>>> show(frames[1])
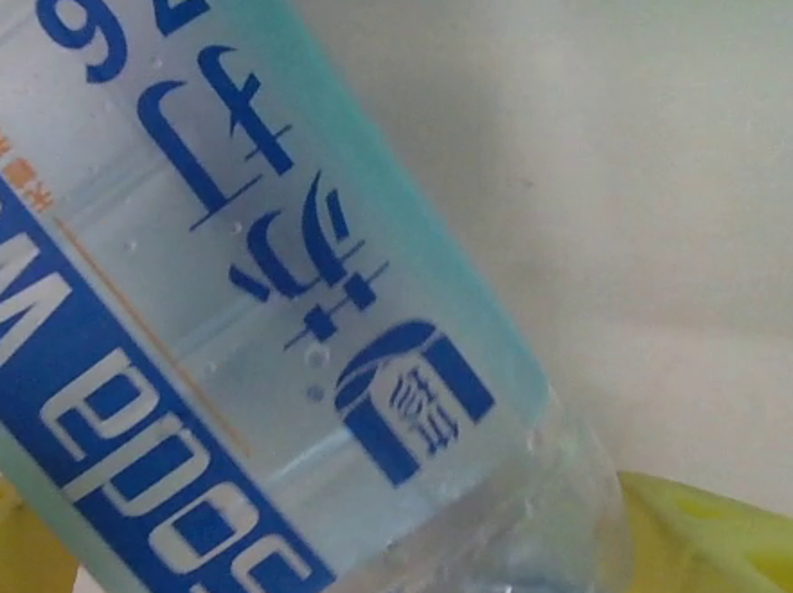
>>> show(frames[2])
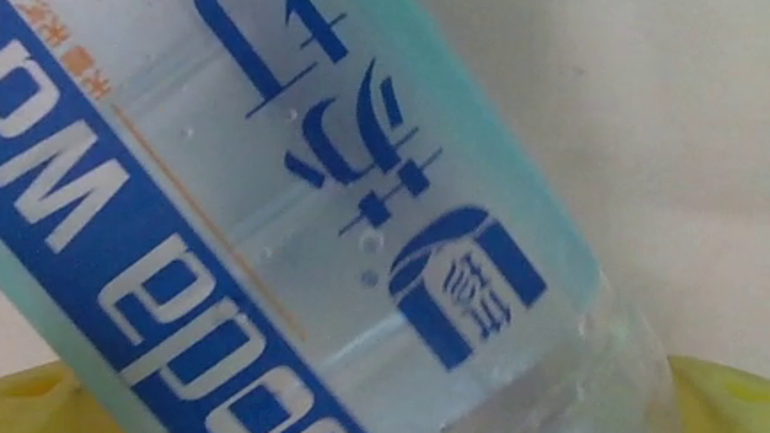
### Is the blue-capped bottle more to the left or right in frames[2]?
left

